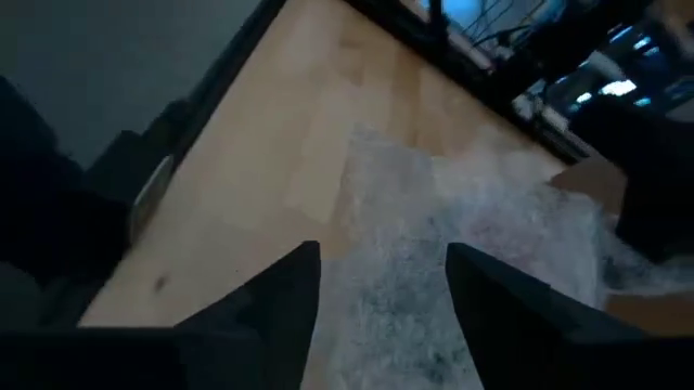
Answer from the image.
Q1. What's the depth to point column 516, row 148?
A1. 0.585 m

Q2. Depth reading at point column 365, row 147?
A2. 0.361 m

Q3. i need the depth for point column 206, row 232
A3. 0.221 m

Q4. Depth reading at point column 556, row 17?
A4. 0.472 m

